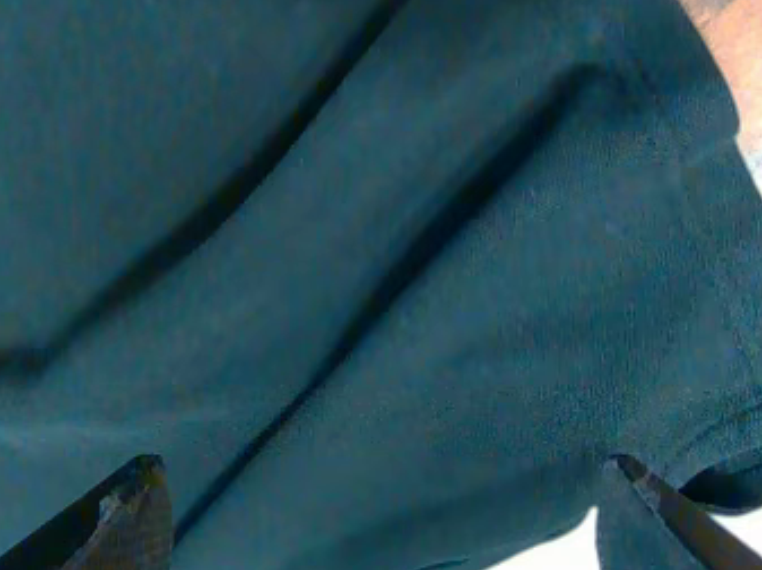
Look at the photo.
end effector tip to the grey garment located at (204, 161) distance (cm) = 14.4
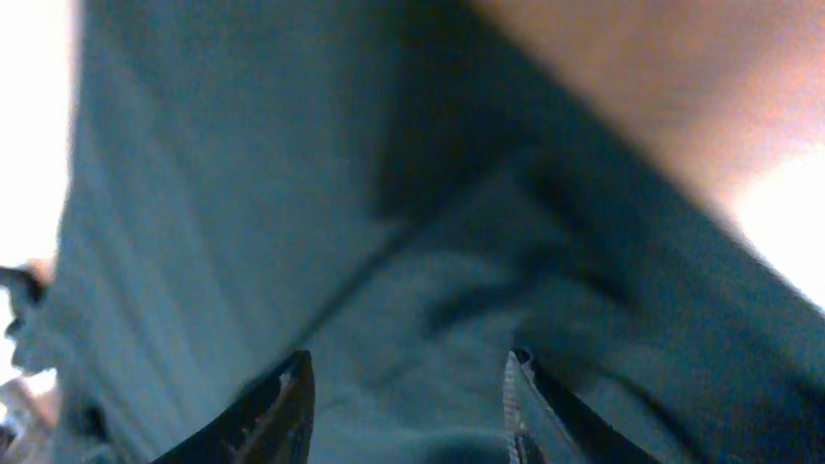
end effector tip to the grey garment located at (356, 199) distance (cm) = 5.8
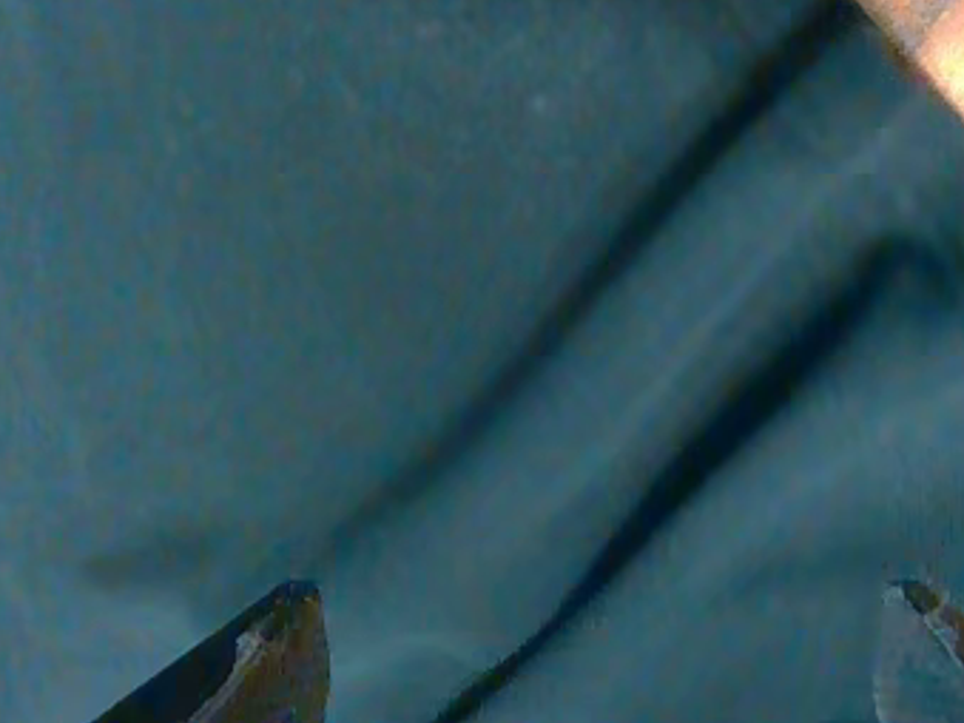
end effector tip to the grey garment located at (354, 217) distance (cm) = 14.8
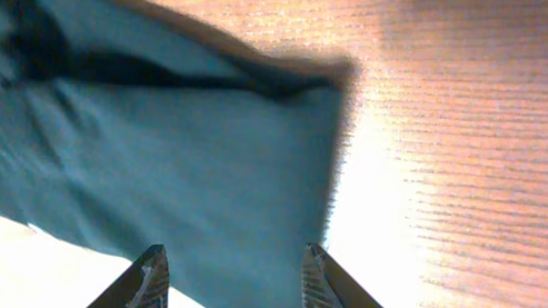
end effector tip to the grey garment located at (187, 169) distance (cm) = 14.4
